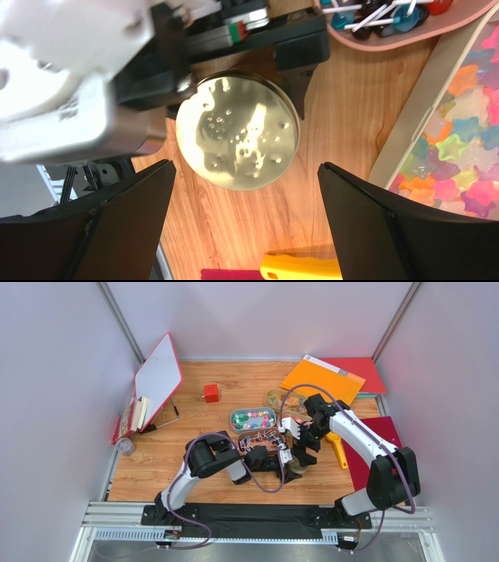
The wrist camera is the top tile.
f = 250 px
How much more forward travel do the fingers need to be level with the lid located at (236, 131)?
24 mm
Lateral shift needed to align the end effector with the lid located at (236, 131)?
5 mm left
